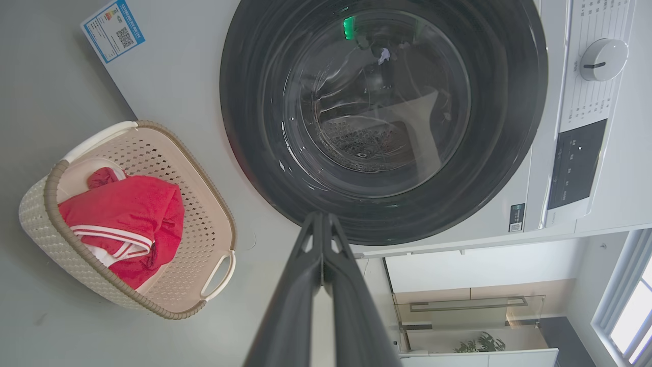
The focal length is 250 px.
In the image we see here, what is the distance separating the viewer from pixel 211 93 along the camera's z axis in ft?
1.304

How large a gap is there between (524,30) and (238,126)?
0.379 metres

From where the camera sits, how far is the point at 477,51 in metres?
0.297

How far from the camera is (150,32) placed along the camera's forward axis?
1.180 ft

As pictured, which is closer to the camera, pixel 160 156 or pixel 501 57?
pixel 501 57

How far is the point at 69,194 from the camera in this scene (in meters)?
0.317

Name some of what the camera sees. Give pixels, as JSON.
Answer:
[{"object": "door", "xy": [382, 118]}]

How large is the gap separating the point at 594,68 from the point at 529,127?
0.292 feet

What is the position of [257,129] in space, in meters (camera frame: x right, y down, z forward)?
(-0.108, -0.079, 0.393)

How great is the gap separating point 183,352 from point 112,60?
0.557 meters

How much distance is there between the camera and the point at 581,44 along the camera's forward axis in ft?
0.857

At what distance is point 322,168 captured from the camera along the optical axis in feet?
1.509

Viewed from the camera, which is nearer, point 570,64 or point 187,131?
point 570,64

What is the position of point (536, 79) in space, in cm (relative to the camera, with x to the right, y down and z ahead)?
(24.3, -11.6, 27.8)

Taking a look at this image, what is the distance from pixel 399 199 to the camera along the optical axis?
1.368 feet

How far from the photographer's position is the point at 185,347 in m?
0.499

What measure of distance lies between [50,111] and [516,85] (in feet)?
2.121

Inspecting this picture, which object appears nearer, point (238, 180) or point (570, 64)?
point (570, 64)
